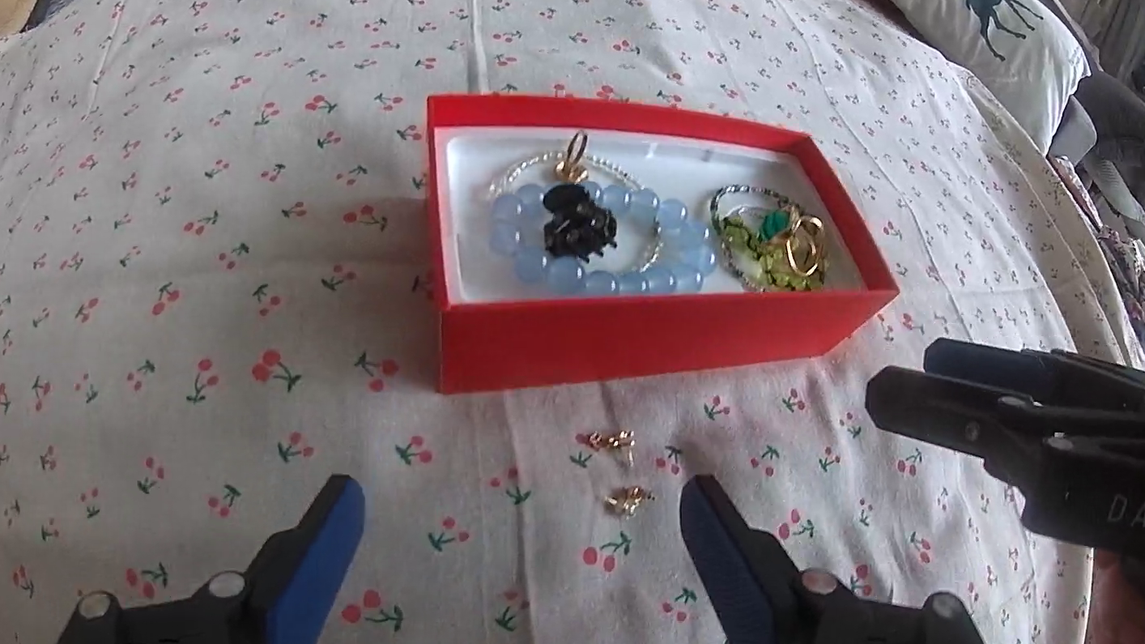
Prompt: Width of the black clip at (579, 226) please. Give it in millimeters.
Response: 22 millimeters

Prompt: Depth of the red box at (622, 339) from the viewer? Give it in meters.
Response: 0.153 meters

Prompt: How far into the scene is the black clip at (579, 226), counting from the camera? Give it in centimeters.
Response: 15.3 centimeters

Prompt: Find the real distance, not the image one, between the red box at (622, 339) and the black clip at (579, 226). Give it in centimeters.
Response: 3.8 centimeters

